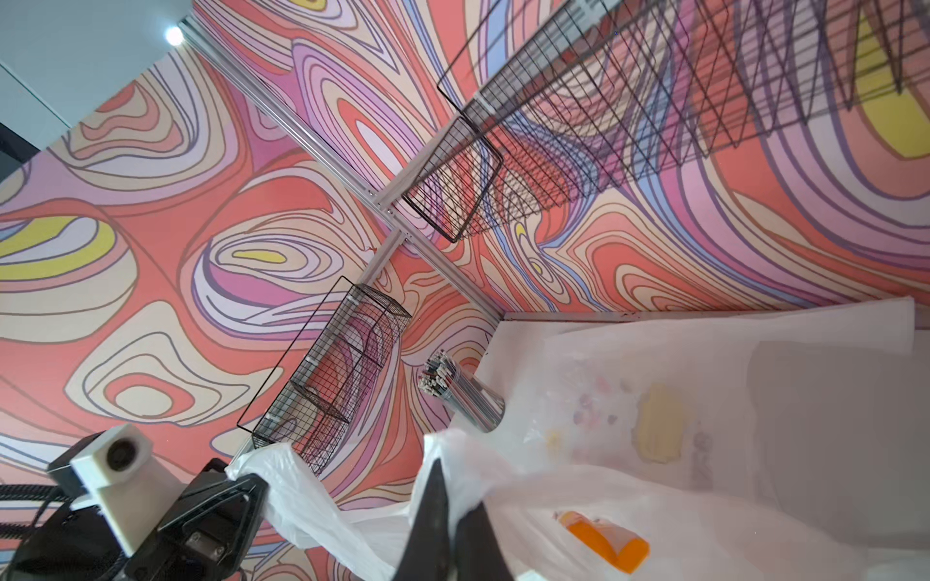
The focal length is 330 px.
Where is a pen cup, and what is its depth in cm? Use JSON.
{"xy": [463, 397], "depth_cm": 67.3}
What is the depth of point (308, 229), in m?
0.76
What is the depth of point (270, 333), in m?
0.71
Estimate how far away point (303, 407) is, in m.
0.72
